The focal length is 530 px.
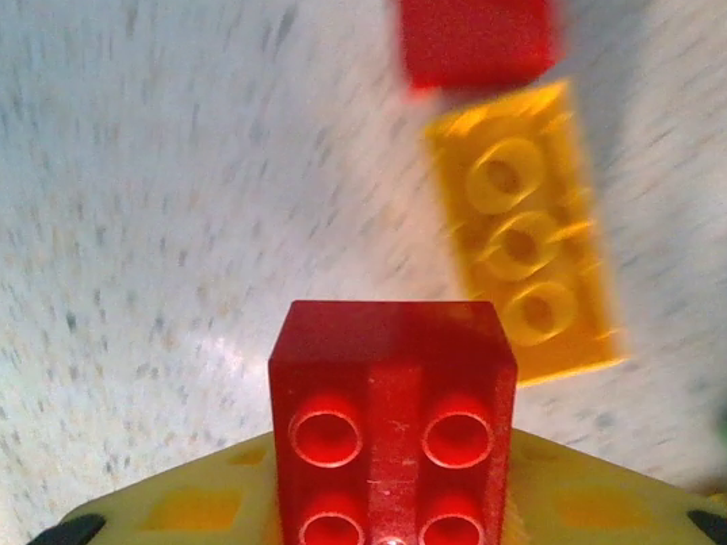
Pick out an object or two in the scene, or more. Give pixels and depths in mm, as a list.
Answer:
- loose red brick (477, 26): 99 mm
- yellow brick (528, 256): 118 mm

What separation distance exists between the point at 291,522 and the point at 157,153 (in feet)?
0.35

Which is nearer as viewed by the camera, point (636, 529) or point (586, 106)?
point (636, 529)

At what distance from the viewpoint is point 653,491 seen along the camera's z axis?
67 millimetres

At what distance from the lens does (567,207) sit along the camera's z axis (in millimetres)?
114

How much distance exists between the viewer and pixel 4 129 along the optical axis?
5.79 inches

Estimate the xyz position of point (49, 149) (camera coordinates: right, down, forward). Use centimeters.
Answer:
(-8.6, -3.4, 14.7)

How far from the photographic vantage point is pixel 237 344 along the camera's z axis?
0.15 m

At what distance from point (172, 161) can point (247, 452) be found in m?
0.09

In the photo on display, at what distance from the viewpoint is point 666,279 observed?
0.14 metres

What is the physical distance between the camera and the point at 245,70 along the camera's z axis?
0.14m

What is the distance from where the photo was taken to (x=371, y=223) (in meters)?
0.14

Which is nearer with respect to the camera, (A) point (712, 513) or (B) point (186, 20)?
(A) point (712, 513)

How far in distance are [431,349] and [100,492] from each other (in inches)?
5.78

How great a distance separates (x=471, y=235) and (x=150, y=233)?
0.291ft

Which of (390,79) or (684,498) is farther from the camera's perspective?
(390,79)

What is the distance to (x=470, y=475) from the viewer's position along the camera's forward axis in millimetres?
70

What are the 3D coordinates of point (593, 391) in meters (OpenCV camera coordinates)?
(0.064, 0.033, 0.144)
